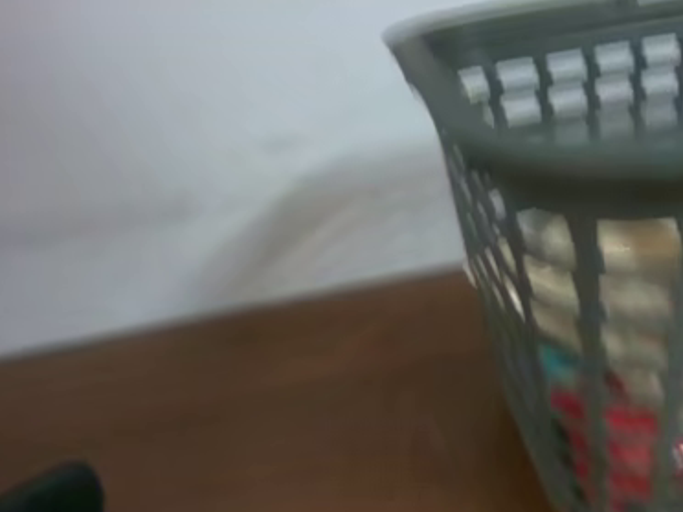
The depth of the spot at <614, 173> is 19 centimetres.
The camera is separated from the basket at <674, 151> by 18 centimetres.
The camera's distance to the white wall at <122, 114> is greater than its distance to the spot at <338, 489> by 17 centimetres.
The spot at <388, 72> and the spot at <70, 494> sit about 53 centimetres from each other.
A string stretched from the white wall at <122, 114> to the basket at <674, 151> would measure 52 centimetres.
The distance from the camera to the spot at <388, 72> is 57 centimetres.
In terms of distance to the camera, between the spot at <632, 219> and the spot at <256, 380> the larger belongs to the spot at <256, 380>.
